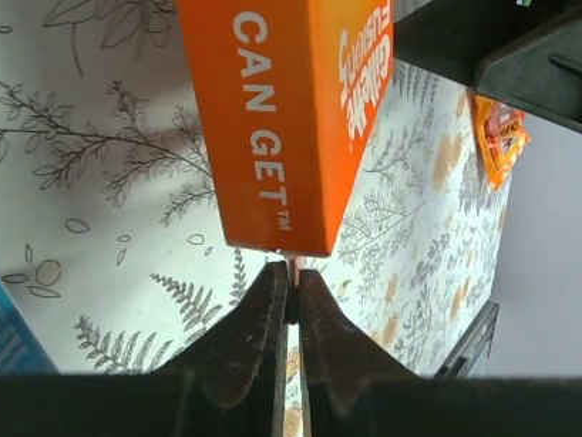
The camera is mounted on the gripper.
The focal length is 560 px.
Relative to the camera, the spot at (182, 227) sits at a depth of 18.8 centimeters.
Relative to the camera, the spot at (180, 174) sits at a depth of 18.1 centimeters.
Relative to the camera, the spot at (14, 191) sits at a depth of 13.2 centimeters.
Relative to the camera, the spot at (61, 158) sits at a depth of 14.1 centimeters.
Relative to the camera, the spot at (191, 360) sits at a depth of 8.3 centimeters.
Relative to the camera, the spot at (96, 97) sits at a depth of 14.6 centimeters.
